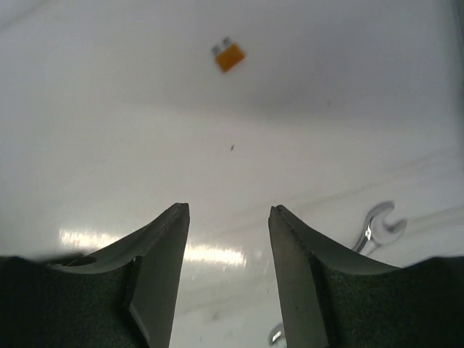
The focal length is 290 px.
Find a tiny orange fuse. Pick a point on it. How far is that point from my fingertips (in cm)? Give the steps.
Where the fingertips would meet: at (223, 210), depth ~ 14.9 cm
Tiny orange fuse: at (228, 54), depth ~ 20.2 cm
Forward = object depth - fingertip depth = 20.2 - 14.9 = 5.3 cm
Right of the fingertips ~ 0.1 cm
Down from the fingertips ~ -10.5 cm
Straight-line distance = sqrt(forward**2 + right**2 + down**2) = sqrt(5.3**2 + 0.1**2 + (-10.5)**2) = 11.8 cm
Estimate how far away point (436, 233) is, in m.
0.248
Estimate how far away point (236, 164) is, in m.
0.224
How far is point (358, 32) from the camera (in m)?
0.202
